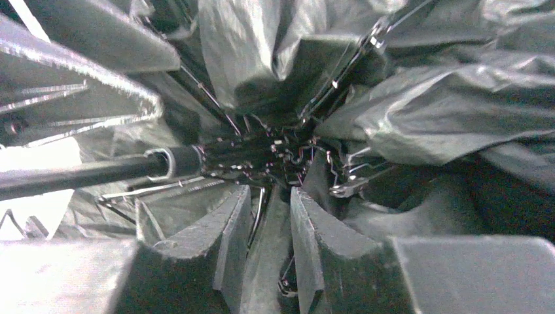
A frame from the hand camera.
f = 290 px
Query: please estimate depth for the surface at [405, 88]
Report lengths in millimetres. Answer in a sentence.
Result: Relative to the camera, the surface at [405, 88] sits at a depth of 132 mm.
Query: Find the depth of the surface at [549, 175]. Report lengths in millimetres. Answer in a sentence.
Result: The depth of the surface at [549, 175] is 105 mm.
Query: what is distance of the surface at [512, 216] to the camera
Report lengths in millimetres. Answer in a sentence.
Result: From the lens, the surface at [512, 216] is about 122 mm away.
